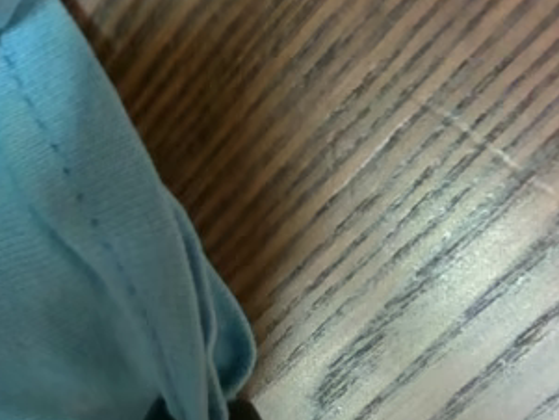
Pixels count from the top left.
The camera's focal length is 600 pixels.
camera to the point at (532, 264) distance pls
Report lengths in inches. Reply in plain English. The camera is separated from the point at (532, 264) by 3.7 in.
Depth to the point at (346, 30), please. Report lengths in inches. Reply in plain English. The camera sees the point at (346, 30) at a depth of 3.1 in.
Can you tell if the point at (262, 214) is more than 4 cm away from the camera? yes
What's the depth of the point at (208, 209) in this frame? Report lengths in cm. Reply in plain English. The distance between the lens and the point at (208, 209) is 8.4 cm.
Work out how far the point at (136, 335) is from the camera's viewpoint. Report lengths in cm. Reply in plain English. Seen from the camera, the point at (136, 335) lies at a depth of 8.4 cm.
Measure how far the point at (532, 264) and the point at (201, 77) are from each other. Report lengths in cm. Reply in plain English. From the point at (532, 264) to the point at (201, 77) it is 5.5 cm.
